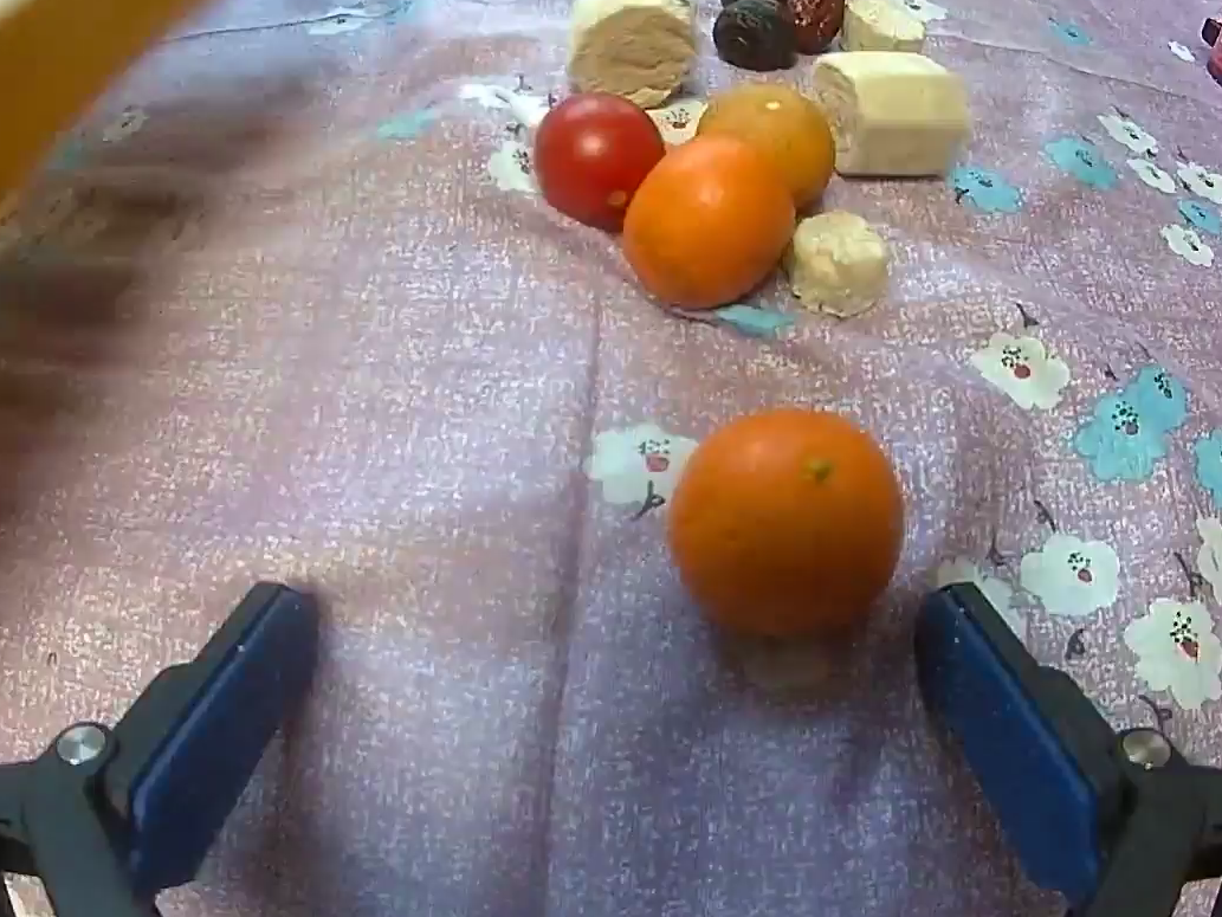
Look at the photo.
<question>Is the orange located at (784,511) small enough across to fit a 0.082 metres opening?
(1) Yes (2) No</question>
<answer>(1)</answer>
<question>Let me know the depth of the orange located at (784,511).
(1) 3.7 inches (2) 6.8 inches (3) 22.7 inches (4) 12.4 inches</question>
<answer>(1)</answer>
